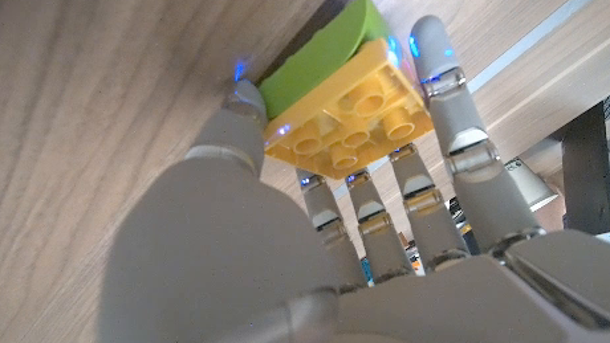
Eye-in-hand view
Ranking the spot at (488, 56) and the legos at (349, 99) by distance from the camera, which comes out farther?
The spot at (488, 56).
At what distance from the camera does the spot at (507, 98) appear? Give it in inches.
Around 10.2 in.
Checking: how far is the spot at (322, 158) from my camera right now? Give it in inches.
Around 5.7 in.
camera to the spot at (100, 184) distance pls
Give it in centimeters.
Around 15.2 cm.
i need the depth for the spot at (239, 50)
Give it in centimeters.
Around 12.7 cm.
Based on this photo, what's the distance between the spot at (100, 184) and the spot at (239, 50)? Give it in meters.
Around 0.095 m.
